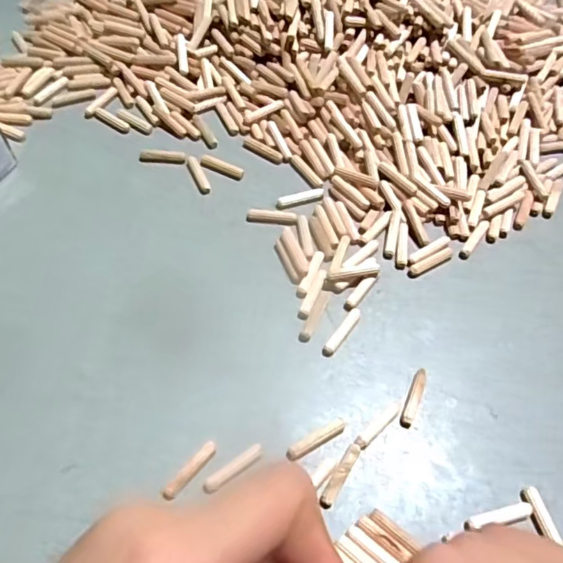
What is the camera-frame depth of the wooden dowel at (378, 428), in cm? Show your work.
Edges: (400, 402), (358, 445)
Real span across the view ≈ 2.9 cm
Span in pixels = sqrt((400 - 358)^2 + (445 - 402)^2) = 60 px
Focal length ≈ 530 px
Distance = focal length * real span / span in pixels = 530 * 2.9 / 60 = 25.6 cm
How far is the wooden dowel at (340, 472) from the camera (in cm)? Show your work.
Edges: (356, 444), (322, 507)
Real span across the view ≈ 3.3 cm
Span in pixels = sqrt((356 - 322)^2 + (507 - 444)^2) = 72 px
Distance = focal length * real span / span in pixels = 530 * 3.3 / 72 = 24.3 cm
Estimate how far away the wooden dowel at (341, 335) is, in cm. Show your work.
Edges: (359, 309), (324, 356)
Real span across the view ≈ 3.1 cm
Span in pixels = sqrt((359 - 324)^2 + (356 - 309)^2) = 59 px
Distance = focal length * real span / span in pixels = 530 * 3.1 / 59 = 27.8 cm
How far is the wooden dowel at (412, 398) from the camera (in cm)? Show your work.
Edges: (423, 369), (404, 428)
Real span across the view ≈ 3.0 cm
Span in pixels = sqrt((423 - 404)^2 + (428 - 369)^2) = 62 px
Distance = focal length * real span / span in pixels = 530 * 3.0 / 62 = 25.6 cm
